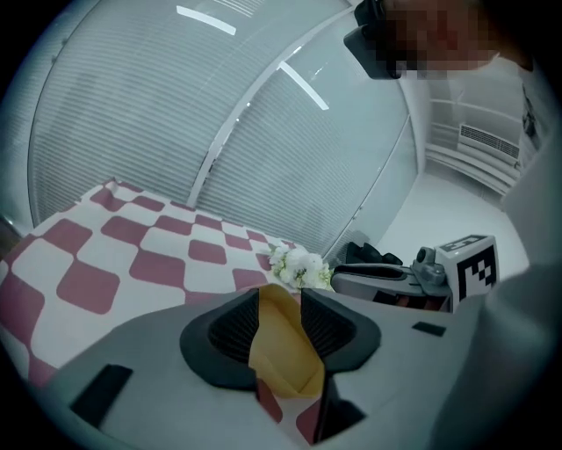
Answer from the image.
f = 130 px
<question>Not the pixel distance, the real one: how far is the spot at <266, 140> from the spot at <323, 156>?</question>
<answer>33.3 cm</answer>
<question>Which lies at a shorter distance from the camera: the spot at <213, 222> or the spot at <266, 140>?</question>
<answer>The spot at <213, 222> is nearer.</answer>
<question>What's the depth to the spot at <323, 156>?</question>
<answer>66.9 cm, roughly.</answer>
